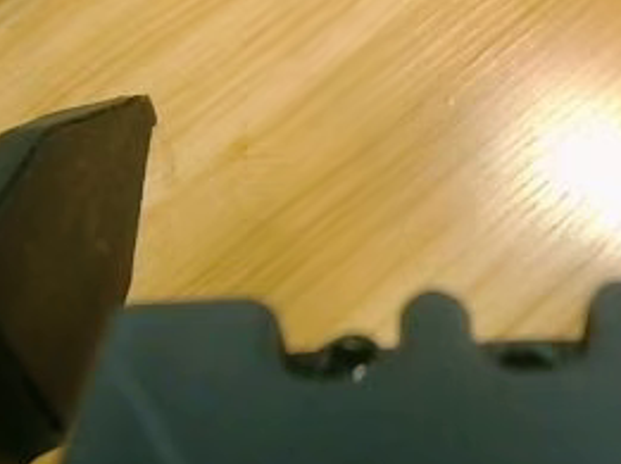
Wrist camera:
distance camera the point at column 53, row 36 0.265 metres
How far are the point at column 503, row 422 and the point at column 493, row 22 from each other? 0.242 metres
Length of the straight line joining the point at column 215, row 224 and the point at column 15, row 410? 0.170 metres
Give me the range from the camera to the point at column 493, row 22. 0.263 metres
